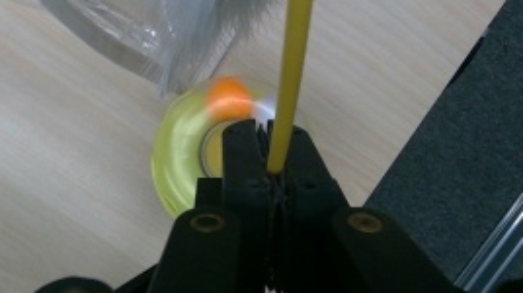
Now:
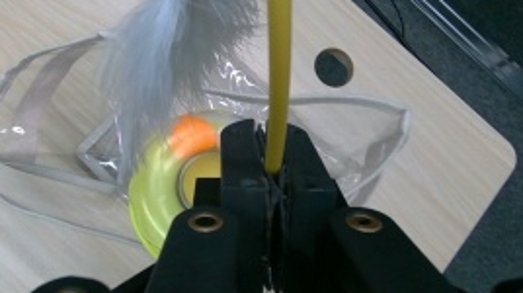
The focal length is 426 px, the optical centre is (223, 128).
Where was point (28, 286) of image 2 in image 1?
out of view
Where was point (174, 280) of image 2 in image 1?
on the gripper
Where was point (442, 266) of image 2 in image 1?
[495, 7]
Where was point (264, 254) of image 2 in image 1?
on the gripper
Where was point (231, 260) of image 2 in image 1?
on the gripper
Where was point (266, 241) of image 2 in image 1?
on the gripper
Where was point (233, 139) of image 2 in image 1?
on the gripper
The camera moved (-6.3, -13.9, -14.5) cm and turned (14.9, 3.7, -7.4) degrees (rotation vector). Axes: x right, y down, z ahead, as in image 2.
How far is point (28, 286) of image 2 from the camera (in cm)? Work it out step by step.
Same point in image 1: out of view, so can't triangulate
Depth: about 43.0 cm
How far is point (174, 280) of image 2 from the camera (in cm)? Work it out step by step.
Same point in image 1: it moves with the camera, so can't triangulate
Depth: about 5.9 cm
